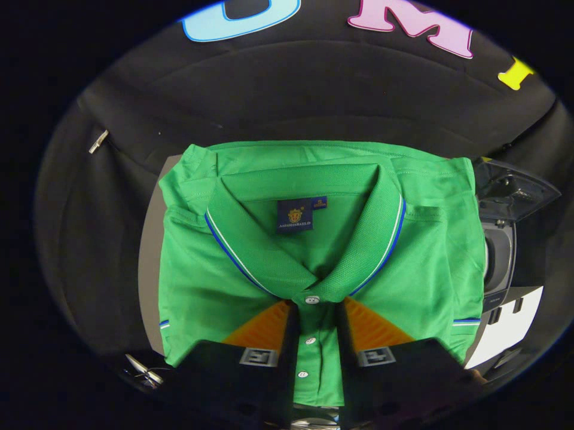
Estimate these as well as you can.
[INFO] closest to lens, the folded green polo shirt at (315, 239) or pixel (278, 96): folded green polo shirt at (315, 239)
[INFO] 3D distance between the folded green polo shirt at (315, 239) and pixel (453, 276) (cm): 14.7
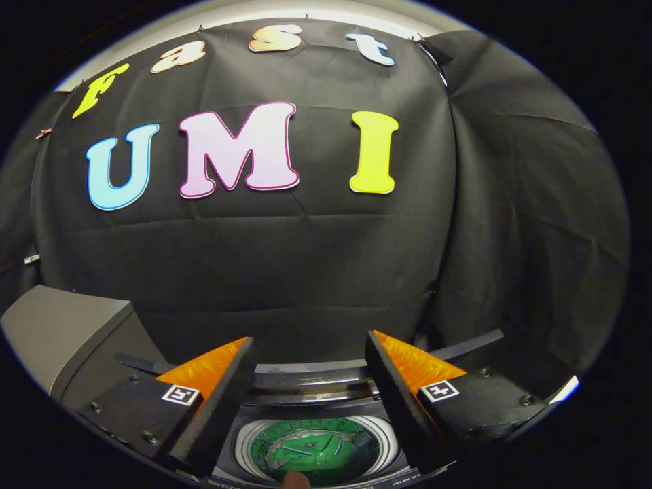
[INFO] 3D distance between pixel (204, 282) and pixel (496, 237) (cm): 93.6
